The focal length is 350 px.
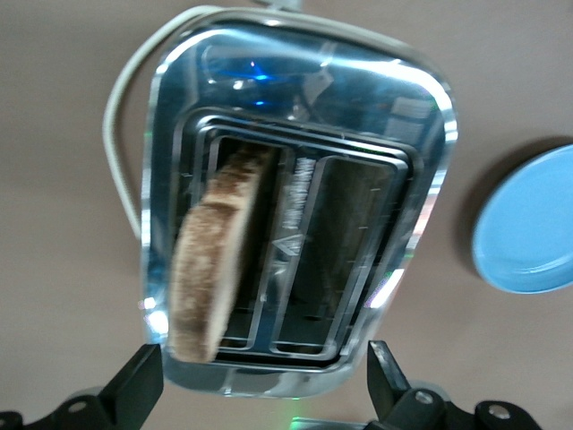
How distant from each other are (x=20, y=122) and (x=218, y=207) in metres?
0.286

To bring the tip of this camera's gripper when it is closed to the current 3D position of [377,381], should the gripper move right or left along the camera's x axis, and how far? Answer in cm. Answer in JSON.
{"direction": "right", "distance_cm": 4.4}

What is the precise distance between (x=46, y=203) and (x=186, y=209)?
0.897 feet

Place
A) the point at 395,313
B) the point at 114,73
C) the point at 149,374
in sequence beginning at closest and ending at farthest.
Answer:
the point at 149,374
the point at 114,73
the point at 395,313

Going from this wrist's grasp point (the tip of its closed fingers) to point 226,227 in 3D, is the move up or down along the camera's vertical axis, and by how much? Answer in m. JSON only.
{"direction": "up", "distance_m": 0.059}

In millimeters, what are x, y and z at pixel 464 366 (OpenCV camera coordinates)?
(274, 232, 538)

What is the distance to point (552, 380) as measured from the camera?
57.1 cm

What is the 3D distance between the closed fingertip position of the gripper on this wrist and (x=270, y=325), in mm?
60

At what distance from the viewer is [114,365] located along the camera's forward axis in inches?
18.98

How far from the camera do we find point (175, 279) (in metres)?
0.147

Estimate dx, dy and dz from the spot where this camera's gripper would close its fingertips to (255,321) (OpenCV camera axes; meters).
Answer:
(-0.011, 0.003, 0.057)

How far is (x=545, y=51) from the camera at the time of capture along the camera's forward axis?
326 millimetres

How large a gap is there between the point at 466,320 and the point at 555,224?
17.1cm

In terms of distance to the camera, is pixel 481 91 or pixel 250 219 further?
pixel 481 91

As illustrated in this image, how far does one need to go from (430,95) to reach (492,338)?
0.486 m

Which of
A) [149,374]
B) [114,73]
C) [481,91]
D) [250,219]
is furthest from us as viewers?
[481,91]

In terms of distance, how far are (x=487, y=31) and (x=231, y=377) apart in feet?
1.203

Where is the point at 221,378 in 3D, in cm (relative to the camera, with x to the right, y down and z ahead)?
(-4.8, 11.2, 24.3)

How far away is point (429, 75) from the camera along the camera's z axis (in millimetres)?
155

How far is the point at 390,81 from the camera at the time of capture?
15.3 cm

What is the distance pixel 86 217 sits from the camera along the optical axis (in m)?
0.372

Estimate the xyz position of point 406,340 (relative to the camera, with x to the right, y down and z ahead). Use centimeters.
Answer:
(16.9, 17.7, 50.0)

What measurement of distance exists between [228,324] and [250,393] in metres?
0.064

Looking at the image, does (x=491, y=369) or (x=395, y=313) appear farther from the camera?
(x=491, y=369)

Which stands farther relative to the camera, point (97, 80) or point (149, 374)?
point (97, 80)

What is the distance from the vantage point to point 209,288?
14.8 cm

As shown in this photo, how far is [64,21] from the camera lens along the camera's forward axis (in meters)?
0.287
